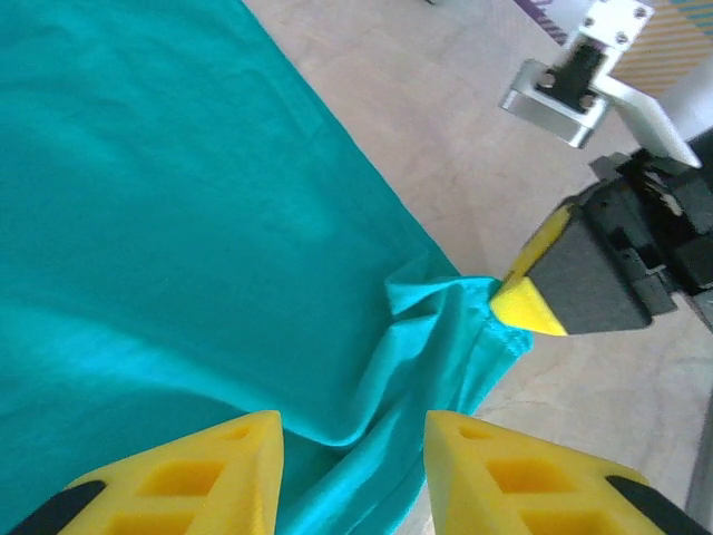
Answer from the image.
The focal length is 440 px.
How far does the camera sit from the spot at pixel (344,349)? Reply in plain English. Its depth is about 220 mm.
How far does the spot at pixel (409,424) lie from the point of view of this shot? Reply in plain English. Around 208 mm.
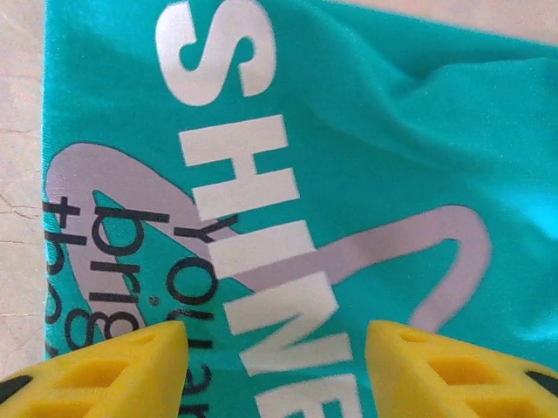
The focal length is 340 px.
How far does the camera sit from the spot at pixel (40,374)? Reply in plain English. Its depth is about 64 mm.
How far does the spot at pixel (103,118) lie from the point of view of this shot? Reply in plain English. Around 107 mm.
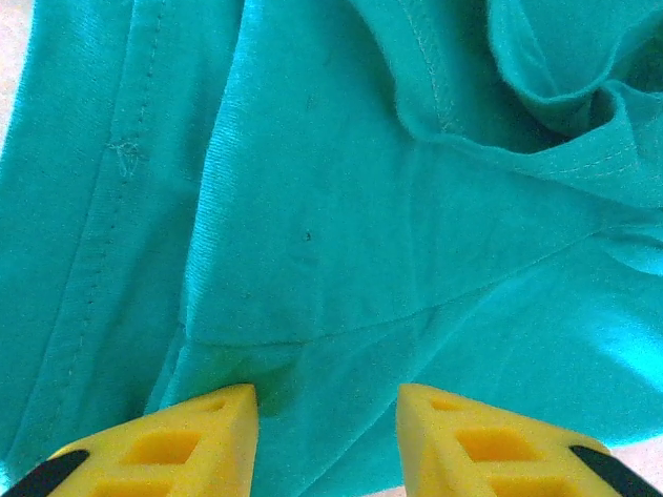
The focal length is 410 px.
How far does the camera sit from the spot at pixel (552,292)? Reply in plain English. Its depth is about 143 mm.
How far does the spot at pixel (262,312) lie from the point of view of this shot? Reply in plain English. Around 93 mm.
